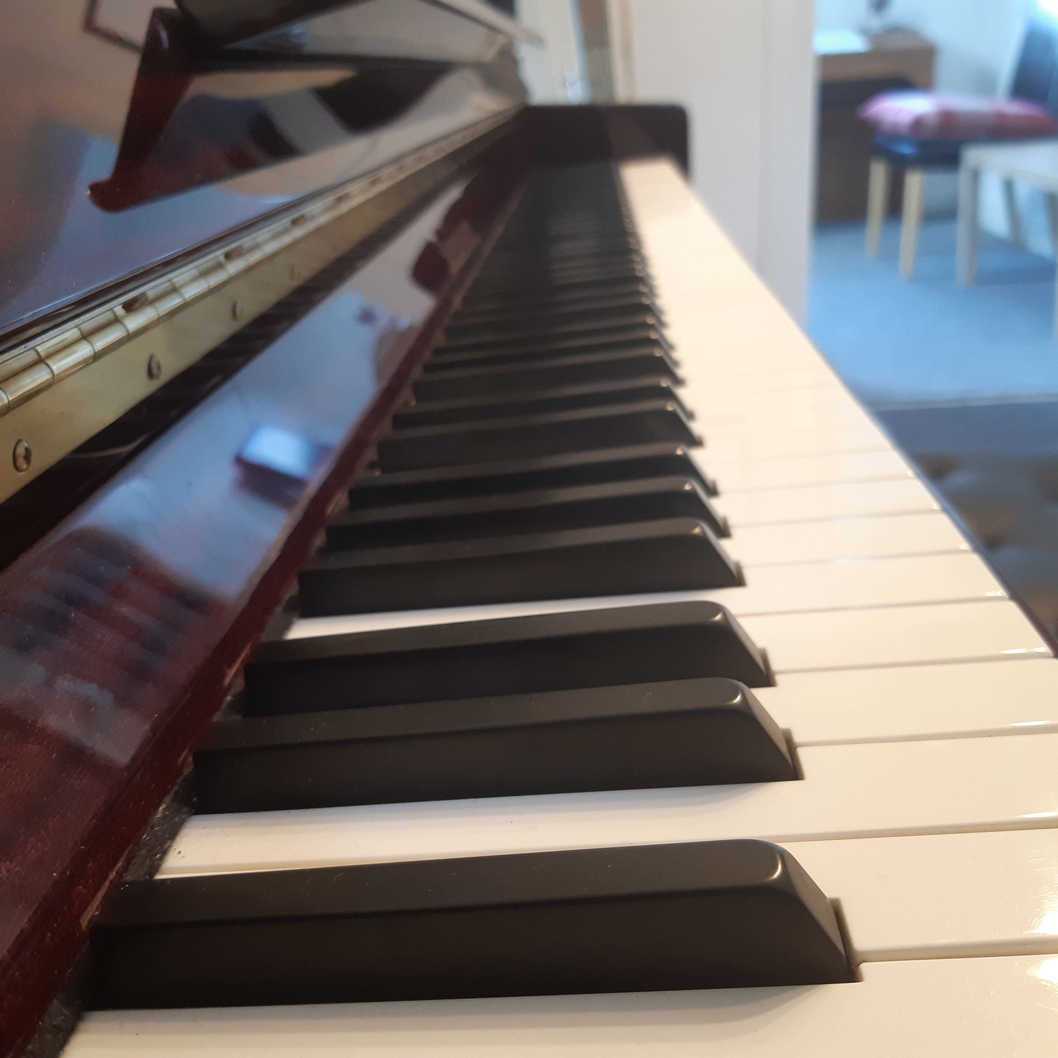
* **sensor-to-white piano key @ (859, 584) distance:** 12.1 in.
